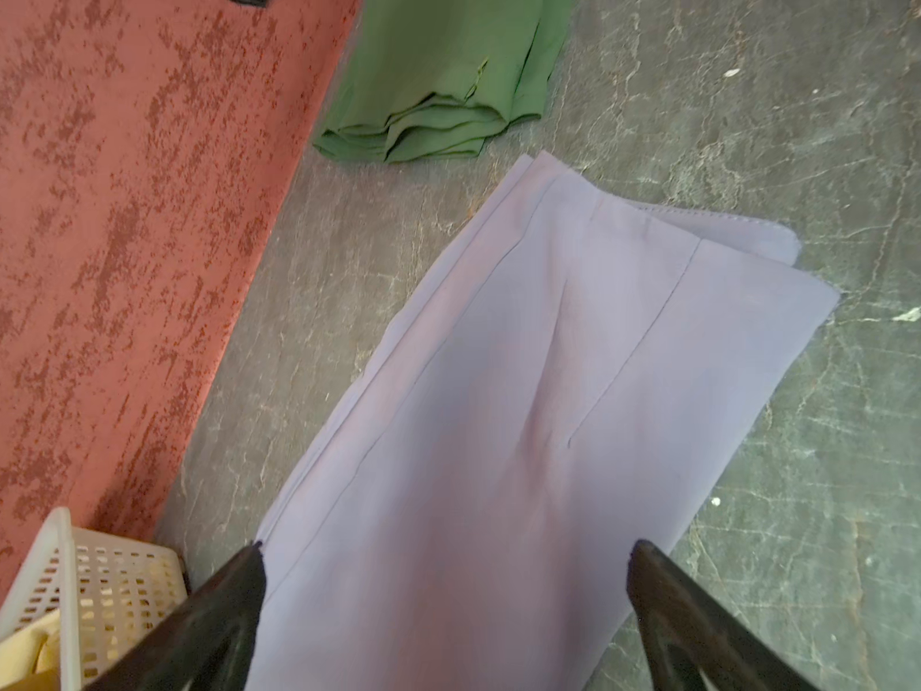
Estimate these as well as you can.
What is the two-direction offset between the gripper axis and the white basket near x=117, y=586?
0.270 meters left, 0.223 meters down
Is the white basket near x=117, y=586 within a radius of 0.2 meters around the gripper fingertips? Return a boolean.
false
